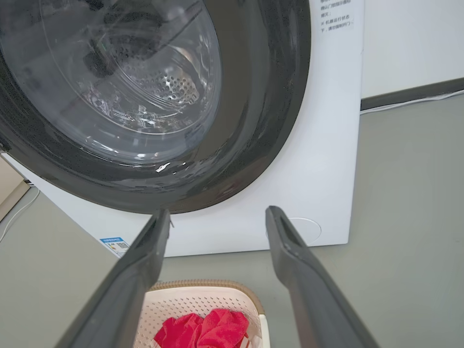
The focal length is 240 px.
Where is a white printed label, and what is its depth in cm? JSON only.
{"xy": [340, 23], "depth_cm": 24.1}
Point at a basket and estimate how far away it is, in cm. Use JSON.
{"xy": [176, 298], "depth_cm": 47.0}
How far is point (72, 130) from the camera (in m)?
0.398
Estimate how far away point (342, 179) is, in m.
0.390
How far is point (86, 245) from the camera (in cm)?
80.1
